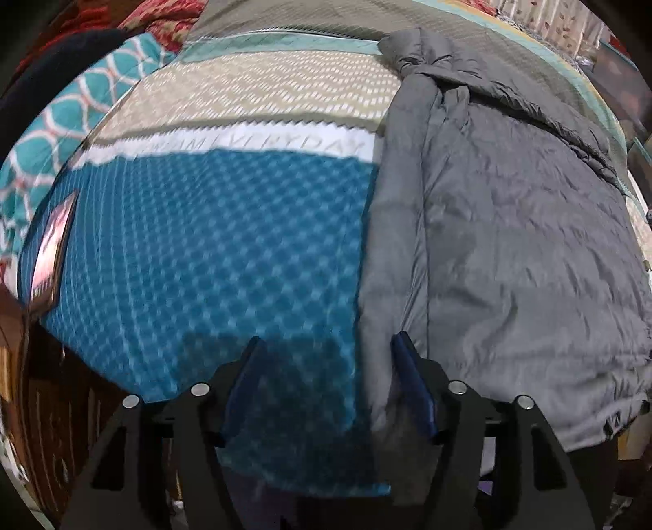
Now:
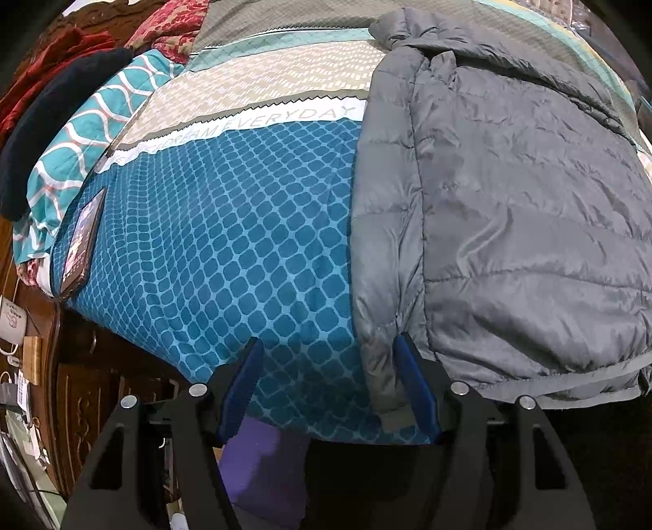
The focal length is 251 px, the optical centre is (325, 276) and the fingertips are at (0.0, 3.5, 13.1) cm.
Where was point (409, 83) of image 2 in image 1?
[423, 124]
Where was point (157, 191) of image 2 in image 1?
[134, 210]
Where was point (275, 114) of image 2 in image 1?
[273, 136]
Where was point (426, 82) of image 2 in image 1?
[440, 124]
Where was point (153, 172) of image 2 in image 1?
[129, 184]
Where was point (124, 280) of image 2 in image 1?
[98, 313]
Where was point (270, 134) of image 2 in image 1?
[267, 163]
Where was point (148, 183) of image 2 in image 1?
[124, 197]
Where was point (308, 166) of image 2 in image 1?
[310, 215]
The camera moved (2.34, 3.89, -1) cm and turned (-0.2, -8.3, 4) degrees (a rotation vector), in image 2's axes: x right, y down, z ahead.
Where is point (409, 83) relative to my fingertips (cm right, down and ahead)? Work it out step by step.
In image 1: (423, 124)
Lens distortion: too large to triangulate
Estimated depth ≈ 16.7 cm
Right of the camera ≈ 7.5 cm
Down from the camera ≈ -17.4 cm
From the fingertips = (right, down, depth) - fingertips = (7.5, -17.4, 16.7) - (0.0, 3.5, 13.1) = (7.5, -20.9, 3.6) cm
Between the fingers? no
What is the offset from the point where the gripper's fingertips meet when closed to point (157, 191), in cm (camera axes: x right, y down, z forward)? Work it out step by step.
In image 1: (134, 210)
Lens distortion: too large to triangulate
Estimated depth ≈ 20.5 cm
Right of the camera ≈ -17.4 cm
Down from the camera ≈ -8.8 cm
From the fingertips = (right, down, depth) - fingertips = (-17.4, -8.8, 20.5) - (0.0, 3.5, 13.1) = (-17.4, -12.3, 7.4) cm
Between the fingers? no
